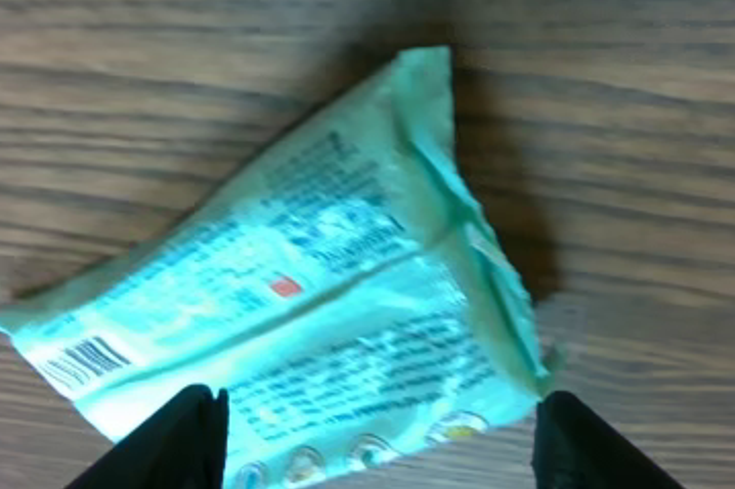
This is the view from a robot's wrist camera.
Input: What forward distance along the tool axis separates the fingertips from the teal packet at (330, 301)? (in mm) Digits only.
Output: 34
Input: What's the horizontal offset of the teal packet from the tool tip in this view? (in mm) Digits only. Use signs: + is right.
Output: -10
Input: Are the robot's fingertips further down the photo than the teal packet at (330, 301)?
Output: yes
